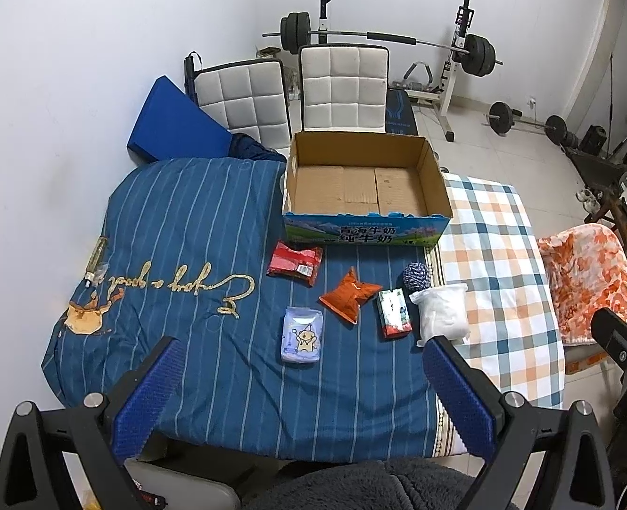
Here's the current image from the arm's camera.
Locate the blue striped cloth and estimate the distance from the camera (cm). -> (188, 234), 55 cm
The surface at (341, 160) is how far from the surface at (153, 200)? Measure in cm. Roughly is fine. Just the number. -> 43
